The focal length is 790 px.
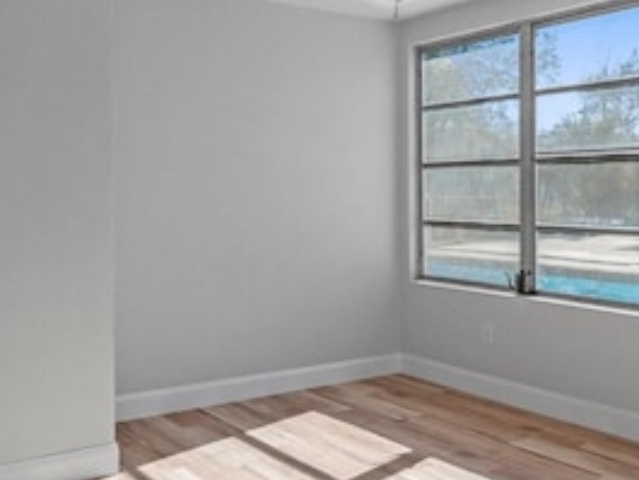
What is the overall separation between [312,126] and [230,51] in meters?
0.75

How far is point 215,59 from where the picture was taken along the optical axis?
4.96 m

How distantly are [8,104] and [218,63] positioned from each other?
5.34ft

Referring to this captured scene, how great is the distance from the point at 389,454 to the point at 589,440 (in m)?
1.07

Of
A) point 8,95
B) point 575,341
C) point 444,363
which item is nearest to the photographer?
point 8,95

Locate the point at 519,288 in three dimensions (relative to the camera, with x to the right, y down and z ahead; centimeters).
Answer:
(127, 30, 493)

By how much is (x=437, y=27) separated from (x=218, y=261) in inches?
85.9

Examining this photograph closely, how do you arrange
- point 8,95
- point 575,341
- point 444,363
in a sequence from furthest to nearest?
point 444,363 > point 575,341 > point 8,95

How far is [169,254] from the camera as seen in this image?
4.89 m

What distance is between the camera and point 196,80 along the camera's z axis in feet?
16.1

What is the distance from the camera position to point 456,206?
5.47m

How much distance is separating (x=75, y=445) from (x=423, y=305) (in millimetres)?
2586

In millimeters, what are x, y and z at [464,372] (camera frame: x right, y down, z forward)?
(961, 865, 5206)

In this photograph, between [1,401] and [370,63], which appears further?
[370,63]

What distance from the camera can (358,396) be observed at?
5136mm

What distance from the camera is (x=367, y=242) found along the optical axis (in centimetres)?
567

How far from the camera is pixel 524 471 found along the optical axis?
12.1 ft

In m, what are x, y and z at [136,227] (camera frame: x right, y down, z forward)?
(-1.04, -0.08, 4.77)

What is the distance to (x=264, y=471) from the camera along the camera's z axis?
3842mm

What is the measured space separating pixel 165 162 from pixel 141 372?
123cm

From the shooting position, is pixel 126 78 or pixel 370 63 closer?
pixel 126 78

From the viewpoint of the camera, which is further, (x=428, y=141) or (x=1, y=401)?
(x=428, y=141)

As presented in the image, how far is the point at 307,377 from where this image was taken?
5386mm
